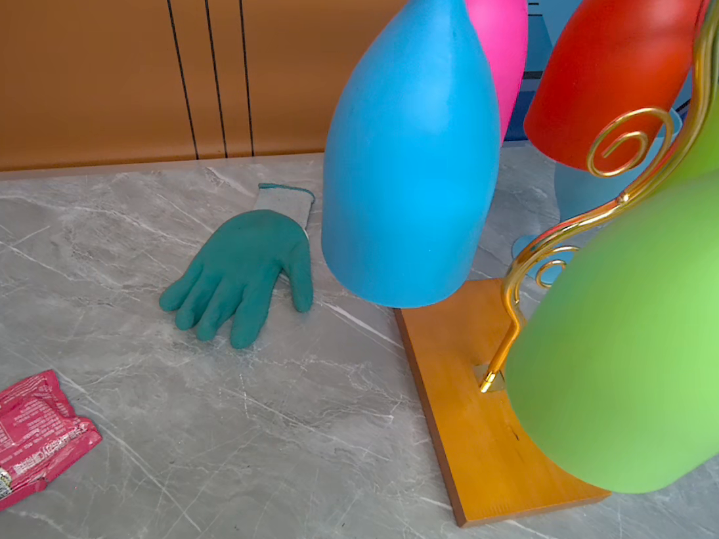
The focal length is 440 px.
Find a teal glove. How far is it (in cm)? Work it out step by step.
Location: (259, 244)
Endpoints: (175, 320), (308, 242)
Size in the image = √((308 - 175)² + (320 - 242)²) = 154 px
Real size ≈ 15.3 cm
Distance = focal length × real size / size in the image = 440 × 15.3 / 154 = 43.7 cm
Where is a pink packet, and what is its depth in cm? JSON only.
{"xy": [27, 438], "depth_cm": 32.5}
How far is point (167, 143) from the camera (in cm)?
56.6
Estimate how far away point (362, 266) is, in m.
0.205
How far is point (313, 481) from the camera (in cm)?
34.2
